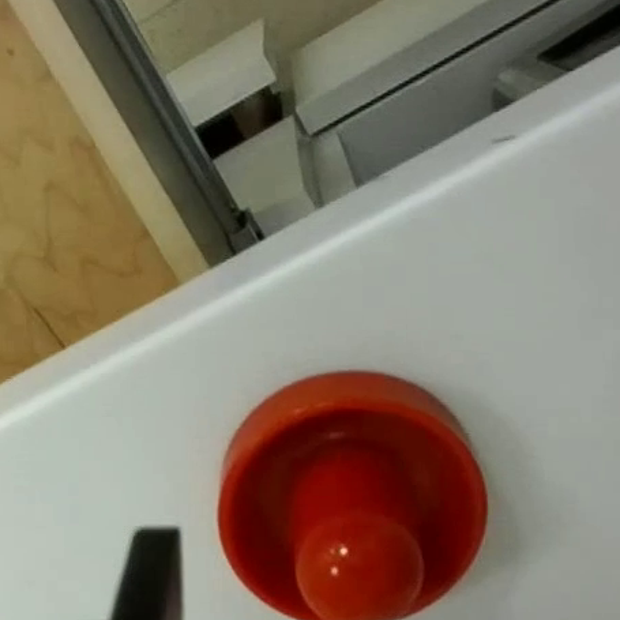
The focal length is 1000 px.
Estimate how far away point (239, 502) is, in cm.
27.8
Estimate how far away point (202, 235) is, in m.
0.38
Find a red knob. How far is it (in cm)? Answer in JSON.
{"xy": [353, 506], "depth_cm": 26.4}
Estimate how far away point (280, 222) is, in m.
0.48
